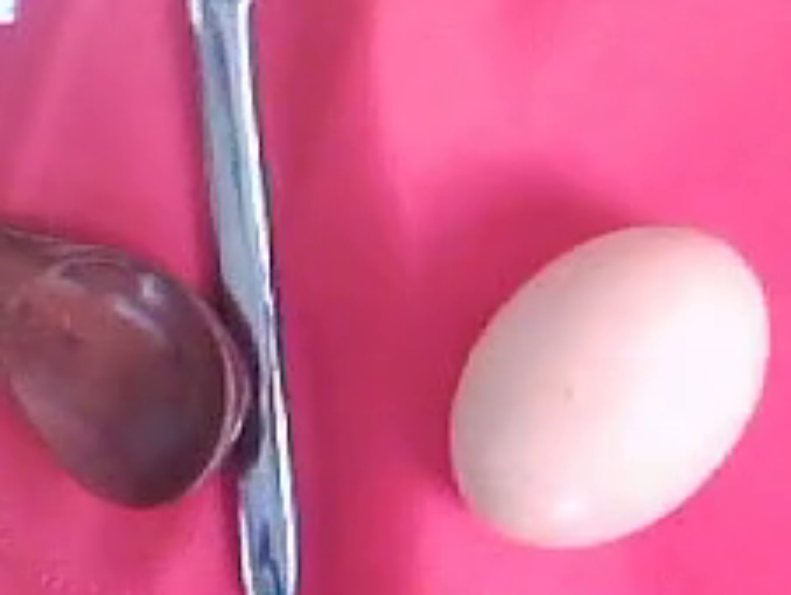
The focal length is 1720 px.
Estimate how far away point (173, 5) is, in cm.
30.6
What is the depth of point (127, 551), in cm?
31.8
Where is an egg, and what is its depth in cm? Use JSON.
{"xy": [610, 393], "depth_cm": 25.5}
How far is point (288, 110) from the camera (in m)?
0.301
